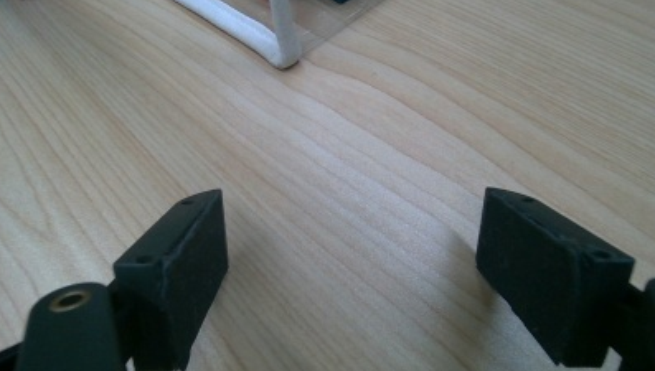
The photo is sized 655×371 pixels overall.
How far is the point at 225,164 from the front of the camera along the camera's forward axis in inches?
4.70

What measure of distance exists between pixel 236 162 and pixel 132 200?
0.034 meters

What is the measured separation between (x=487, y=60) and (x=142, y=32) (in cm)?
14.6

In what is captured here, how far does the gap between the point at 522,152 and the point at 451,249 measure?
0.152 feet

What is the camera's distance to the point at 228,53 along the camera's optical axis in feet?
0.479

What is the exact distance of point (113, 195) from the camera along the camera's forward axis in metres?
0.113

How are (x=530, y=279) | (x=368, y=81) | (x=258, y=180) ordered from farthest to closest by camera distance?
(x=368, y=81) > (x=258, y=180) > (x=530, y=279)

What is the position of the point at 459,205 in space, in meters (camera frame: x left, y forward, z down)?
(-0.041, 0.113, 0.006)

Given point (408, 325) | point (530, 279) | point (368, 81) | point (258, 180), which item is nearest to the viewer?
point (530, 279)

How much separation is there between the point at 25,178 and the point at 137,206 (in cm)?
4.1

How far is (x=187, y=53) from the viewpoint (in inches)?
5.74

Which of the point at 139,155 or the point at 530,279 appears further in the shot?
the point at 139,155

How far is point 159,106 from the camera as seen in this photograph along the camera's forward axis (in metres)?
0.132

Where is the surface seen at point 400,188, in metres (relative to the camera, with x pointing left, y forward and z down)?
(-0.023, 0.115, 0.001)

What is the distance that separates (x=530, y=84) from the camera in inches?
5.48

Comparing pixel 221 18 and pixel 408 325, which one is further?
pixel 221 18

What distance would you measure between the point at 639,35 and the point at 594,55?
26 mm

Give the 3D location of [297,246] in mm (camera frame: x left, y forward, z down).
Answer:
(9, 105, 18)

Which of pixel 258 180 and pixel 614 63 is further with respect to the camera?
pixel 614 63

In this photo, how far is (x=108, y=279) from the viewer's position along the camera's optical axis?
10.0 cm

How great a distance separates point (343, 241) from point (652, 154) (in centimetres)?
11.1

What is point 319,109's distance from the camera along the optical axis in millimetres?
132

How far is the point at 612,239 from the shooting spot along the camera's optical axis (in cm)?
10.7
